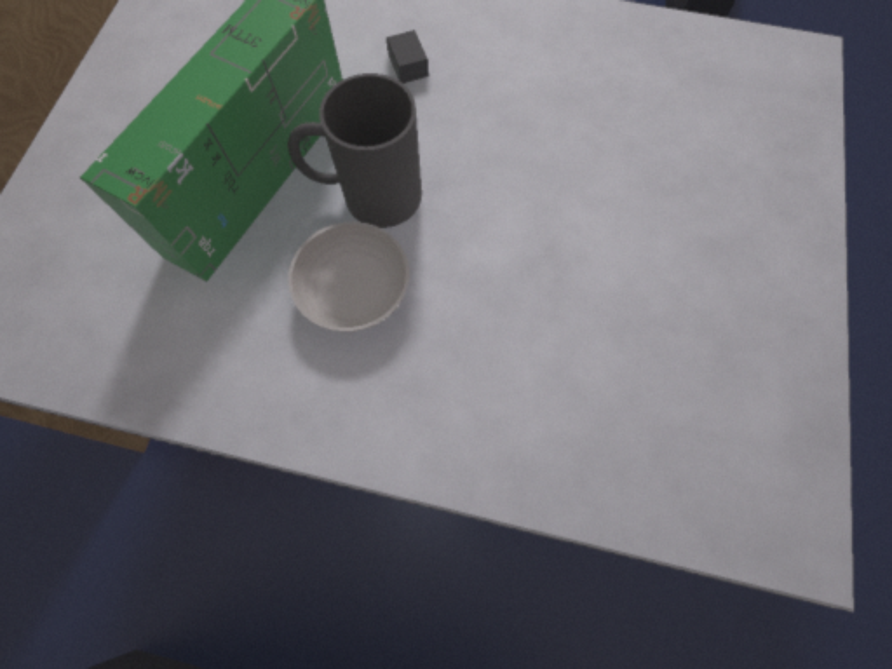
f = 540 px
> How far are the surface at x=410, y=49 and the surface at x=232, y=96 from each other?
9 inches
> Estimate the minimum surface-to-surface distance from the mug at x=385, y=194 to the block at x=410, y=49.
4 inches
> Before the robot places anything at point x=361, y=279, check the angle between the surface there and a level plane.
0°
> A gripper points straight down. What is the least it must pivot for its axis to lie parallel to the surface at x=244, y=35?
90°
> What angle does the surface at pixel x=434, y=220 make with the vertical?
90°
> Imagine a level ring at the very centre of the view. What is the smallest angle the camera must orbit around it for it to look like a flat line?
70°
